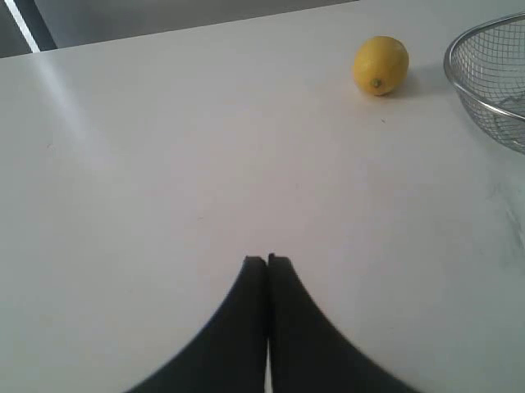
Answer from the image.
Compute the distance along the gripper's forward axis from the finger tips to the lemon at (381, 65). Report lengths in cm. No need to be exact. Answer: 31
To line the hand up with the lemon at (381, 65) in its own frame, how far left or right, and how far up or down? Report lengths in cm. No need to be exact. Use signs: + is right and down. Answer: [12, -4]
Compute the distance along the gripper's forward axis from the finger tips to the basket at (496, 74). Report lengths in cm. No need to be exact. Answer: 31
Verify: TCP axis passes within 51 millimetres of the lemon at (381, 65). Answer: No.
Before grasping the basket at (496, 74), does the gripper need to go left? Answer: No.
